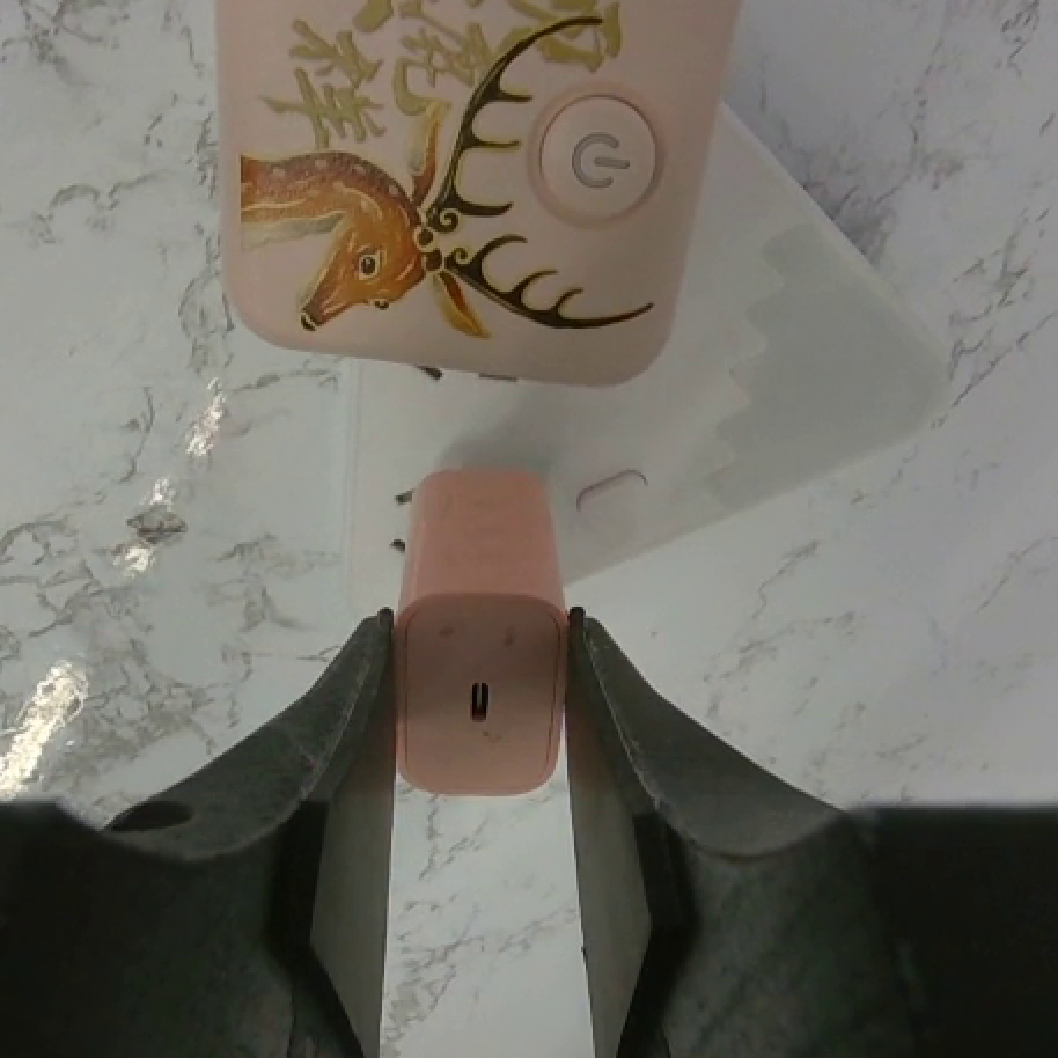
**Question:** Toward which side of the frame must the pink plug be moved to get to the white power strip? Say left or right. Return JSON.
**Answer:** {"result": "right"}

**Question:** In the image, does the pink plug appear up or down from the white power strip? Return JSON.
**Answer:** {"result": "down"}

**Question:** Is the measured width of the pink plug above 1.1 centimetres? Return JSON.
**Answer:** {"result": true}

